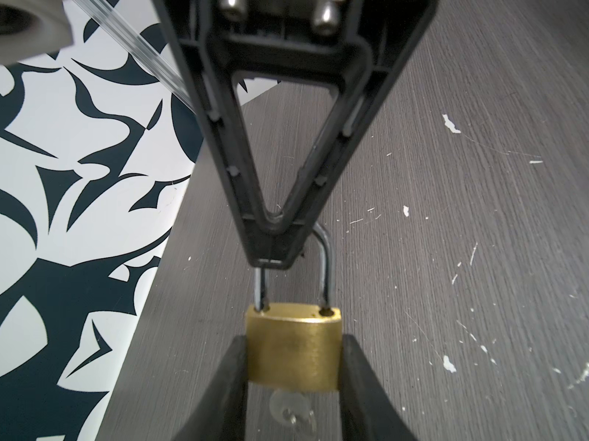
Point to the brass padlock, then give the depth in inches. If something is missing from the image, reply "null".
column 294, row 355, 3.5 inches

Does this frame include the table? Return a boolean.
True

Where along the depth axis is the surface at column 410, row 364, counting from the camera (inches)?
8.5

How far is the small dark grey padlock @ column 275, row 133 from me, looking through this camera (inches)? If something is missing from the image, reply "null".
null

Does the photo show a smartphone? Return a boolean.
False

